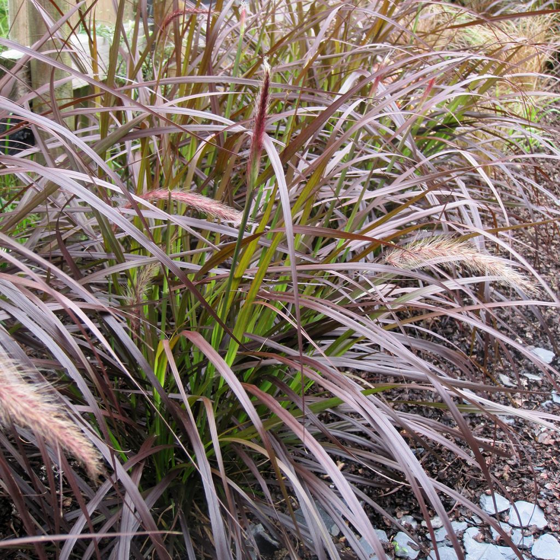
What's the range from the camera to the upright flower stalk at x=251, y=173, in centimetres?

The upright flower stalk at x=251, y=173 appears at a camera distance of 106.8 centimetres.

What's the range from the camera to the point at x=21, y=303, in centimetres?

The point at x=21, y=303 appears at a camera distance of 109.9 centimetres.

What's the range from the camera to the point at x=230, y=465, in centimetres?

The point at x=230, y=465 appears at a camera distance of 141.9 centimetres.

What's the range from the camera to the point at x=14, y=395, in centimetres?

The point at x=14, y=395 appears at a camera distance of 86.6 centimetres.

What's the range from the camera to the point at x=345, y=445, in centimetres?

The point at x=345, y=445 appears at a camera distance of 151.0 centimetres.

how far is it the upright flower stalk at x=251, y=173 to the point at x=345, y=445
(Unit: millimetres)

The distance separating the upright flower stalk at x=251, y=173 and the point at x=345, y=445 is roughly 615 millimetres.

